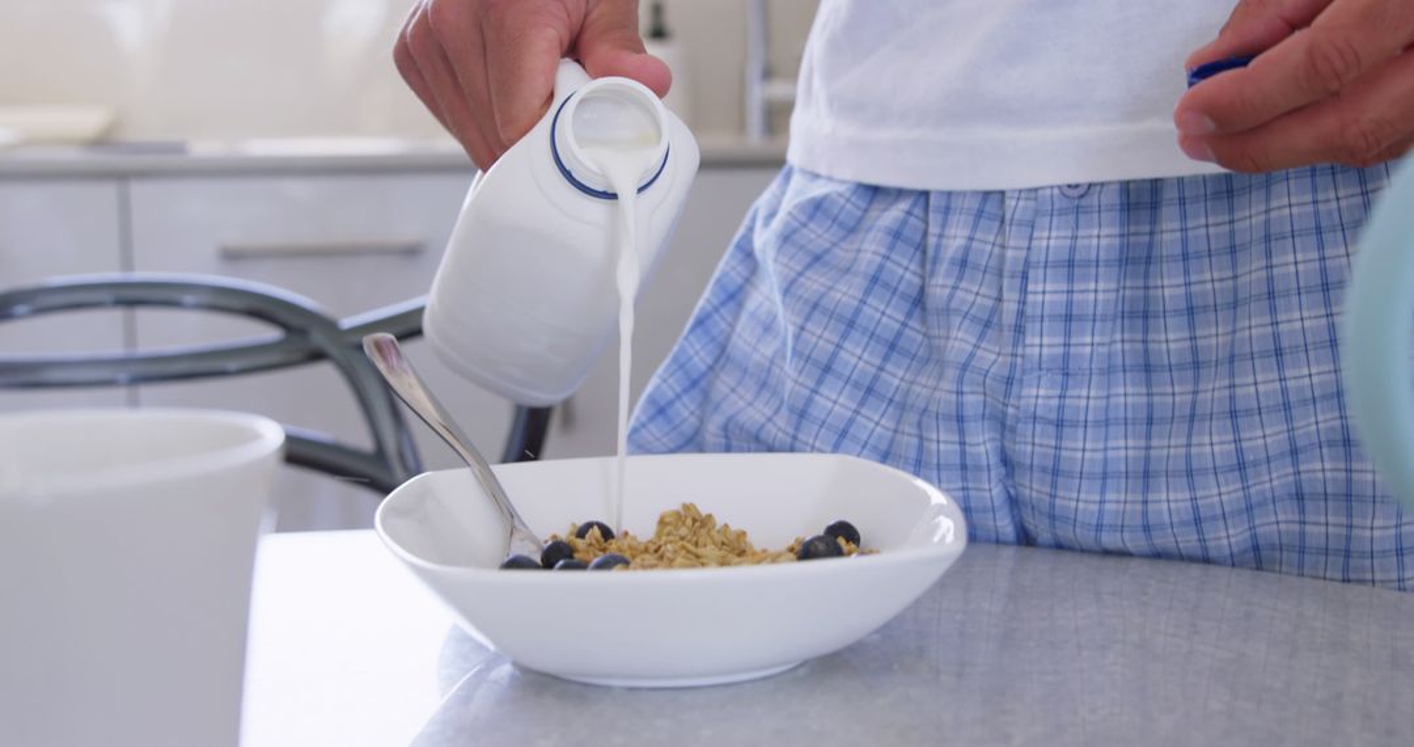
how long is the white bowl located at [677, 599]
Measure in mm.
176
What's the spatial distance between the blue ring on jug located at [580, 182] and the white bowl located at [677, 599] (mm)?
225
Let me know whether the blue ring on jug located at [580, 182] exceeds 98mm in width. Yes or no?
No
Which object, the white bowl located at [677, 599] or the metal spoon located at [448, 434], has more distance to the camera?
metal spoon
